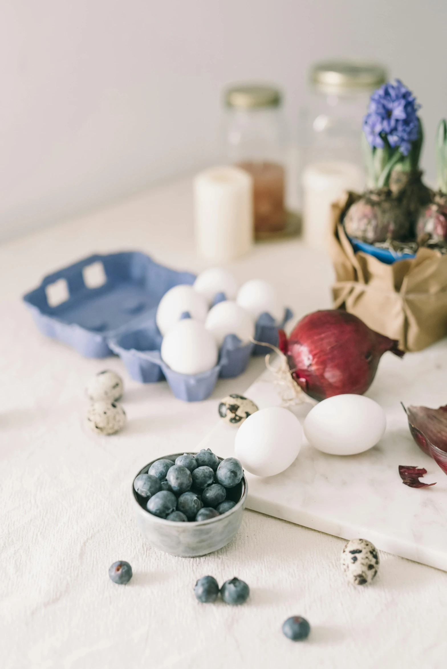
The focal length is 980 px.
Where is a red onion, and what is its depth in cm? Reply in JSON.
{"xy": [335, 353], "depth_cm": 72.5}
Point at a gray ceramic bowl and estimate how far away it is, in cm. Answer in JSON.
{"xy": [191, 531], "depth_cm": 61.4}
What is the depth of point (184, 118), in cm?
123.7
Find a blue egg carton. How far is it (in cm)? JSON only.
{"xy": [134, 321], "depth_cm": 85.6}
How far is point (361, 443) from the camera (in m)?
0.68
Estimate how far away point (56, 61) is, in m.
1.04
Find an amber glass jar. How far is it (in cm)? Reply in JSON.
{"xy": [259, 150], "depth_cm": 109.4}
